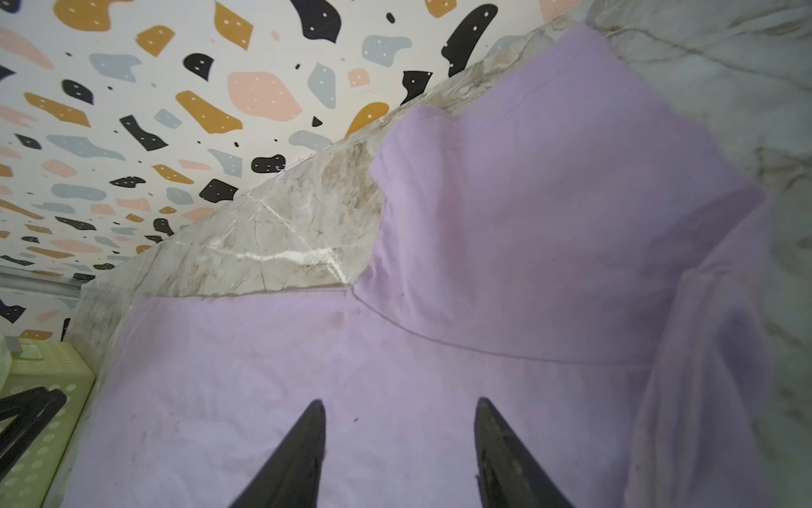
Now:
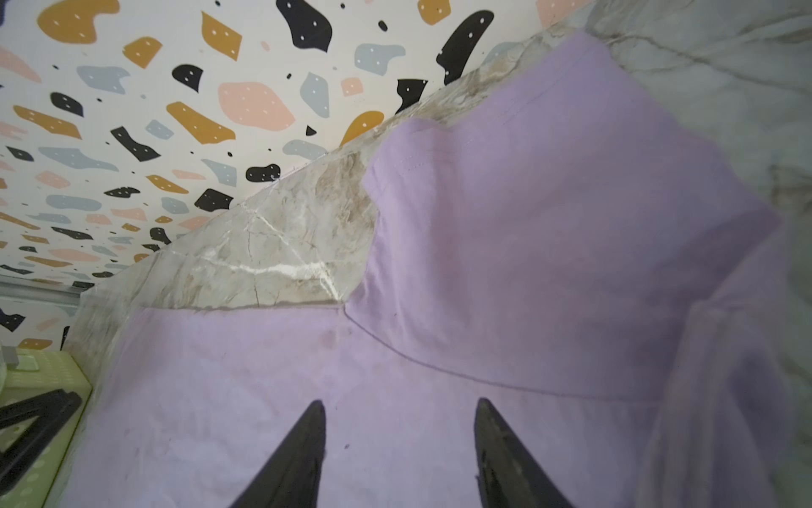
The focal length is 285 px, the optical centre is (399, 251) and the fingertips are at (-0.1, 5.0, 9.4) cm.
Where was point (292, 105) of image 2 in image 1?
[300, 95]
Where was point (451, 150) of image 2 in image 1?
[457, 138]
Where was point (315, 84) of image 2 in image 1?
[322, 75]
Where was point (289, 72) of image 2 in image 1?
[297, 63]
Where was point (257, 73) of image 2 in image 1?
[267, 63]
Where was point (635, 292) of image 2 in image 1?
[629, 266]
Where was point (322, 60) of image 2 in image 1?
[331, 51]
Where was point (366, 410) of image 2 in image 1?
[375, 385]
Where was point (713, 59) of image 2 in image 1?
[705, 50]
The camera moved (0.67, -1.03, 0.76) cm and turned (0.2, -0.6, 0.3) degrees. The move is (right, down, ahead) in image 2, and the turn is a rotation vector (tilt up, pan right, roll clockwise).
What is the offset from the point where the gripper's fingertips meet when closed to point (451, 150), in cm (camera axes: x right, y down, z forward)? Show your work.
Same point in image 1: (457, 138)
Lens distortion: small
Without the rotation = (457, 138) rotated by (-0.2, 0.6, -0.3) degrees = (459, 139)
Parallax in y = 139 - 150 = -11 px
Pixels from centre = 139 - 251 = -112 px
Depth = (focal length * move down - pixels from centre * move ahead) / parallax = (285 * (-1.03) - (-112) * 0.76) / (-11) = (-293.55 - (-85.12)) / (-11) = -208.43 / (-11) = 18.9 cm
Right of the camera: about 3.5 cm
Down from the camera: about -6.3 cm
Offset = (right, down, depth) - fingertips = (3.5, -6.3, 18.9) - (-0.1, 5.0, 9.4) = (3.6, -11.3, 9.5) cm
Is that point where the fingertips would close? no
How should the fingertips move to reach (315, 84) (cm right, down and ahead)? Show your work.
Same point in image 1: (322, 75)
Lens distortion: small
Without the rotation = (322, 75) rotated by (-0.2, 0.6, -0.3) degrees = (324, 77)
Parallax in x = 324 - 315 = 9 px, too small to triangulate
Depth by eye: about 24.3 cm
Right of the camera: about -7.2 cm
Down from the camera: about -13.3 cm
Offset = (right, down, depth) - fingertips = (-7.2, -13.3, 24.3) - (-0.1, 5.0, 9.4) = (-7.1, -18.3, 14.9) cm
Is that point where the fingertips would close? no
